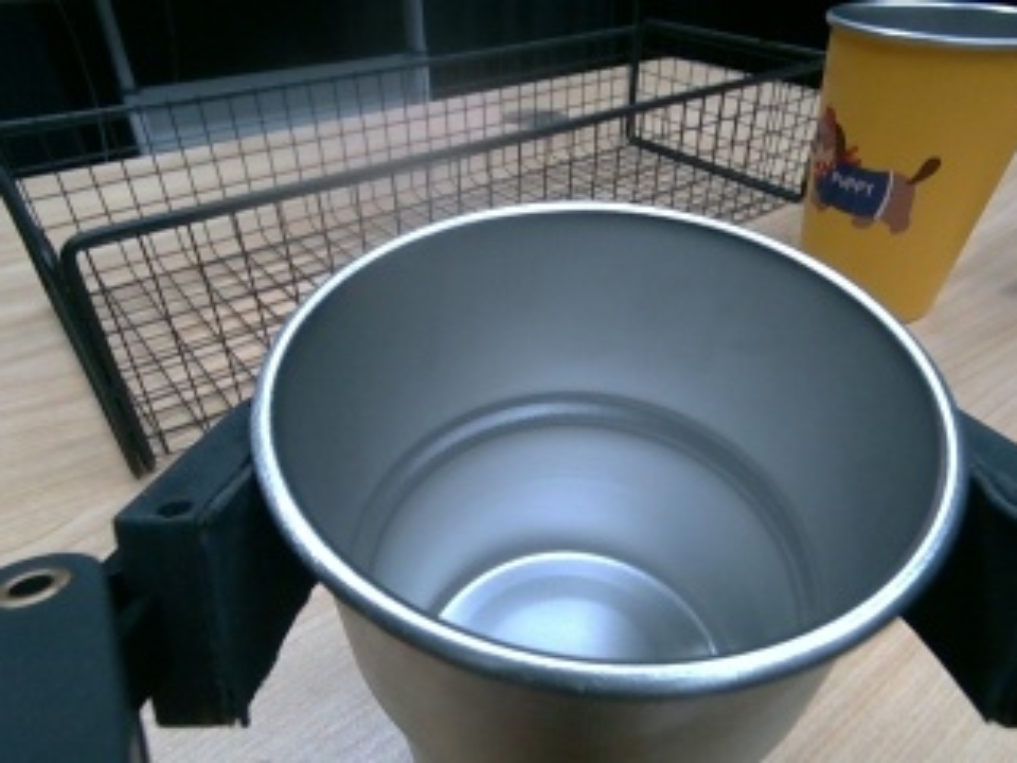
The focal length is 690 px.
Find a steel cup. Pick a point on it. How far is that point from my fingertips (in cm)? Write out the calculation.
Where the fingertips would meet: pixel (576, 427), depth ≈ 11.4 cm
Steel cup: pixel (608, 510), depth ≈ 12.9 cm
Forward = object depth − fingertip depth = 12.9 − 11.4 = 1.5 cm
Right of the fingertips ≈ 0.7 cm
Down from the fingertips ≈ 1.6 cm
Straight-line distance = √(forward² + right² + down²) = √(1.5² + 0.7² + 1.6²) = 2.3 cm
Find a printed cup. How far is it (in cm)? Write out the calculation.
Pixel: (910, 157)
Opposite edges: (825, 75), (1002, 176)
Apparent size = √((1002 − 825)² + (176 − 75)²) = 204 px
Physical size ≈ 7.4 cm
Depth = focal length × physical size / apparent size = 690 × 7.4 / 204 = 25.0 cm
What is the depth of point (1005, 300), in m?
0.31
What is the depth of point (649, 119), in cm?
53.5
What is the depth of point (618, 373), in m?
0.11
